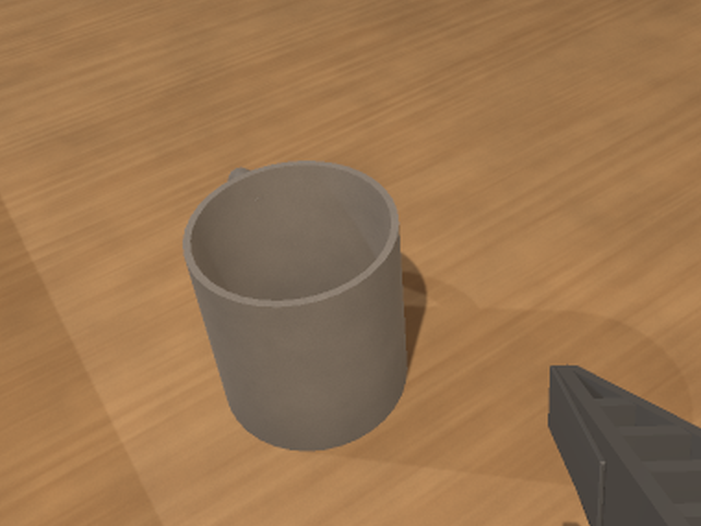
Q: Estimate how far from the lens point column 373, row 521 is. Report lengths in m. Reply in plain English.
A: Looking through the camera, point column 373, row 521 is about 0.32 m away.
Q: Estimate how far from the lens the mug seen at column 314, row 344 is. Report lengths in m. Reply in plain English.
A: Looking through the camera, the mug seen at column 314, row 344 is about 0.29 m away.
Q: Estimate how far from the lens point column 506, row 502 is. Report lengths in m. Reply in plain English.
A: Looking through the camera, point column 506, row 502 is about 0.32 m away.
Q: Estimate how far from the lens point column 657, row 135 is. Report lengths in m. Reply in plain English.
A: Looking through the camera, point column 657, row 135 is about 0.48 m away.
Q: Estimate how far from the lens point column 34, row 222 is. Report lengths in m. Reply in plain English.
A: Looking through the camera, point column 34, row 222 is about 0.47 m away.
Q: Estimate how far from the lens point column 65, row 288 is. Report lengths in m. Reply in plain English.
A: Looking through the camera, point column 65, row 288 is about 0.42 m away.
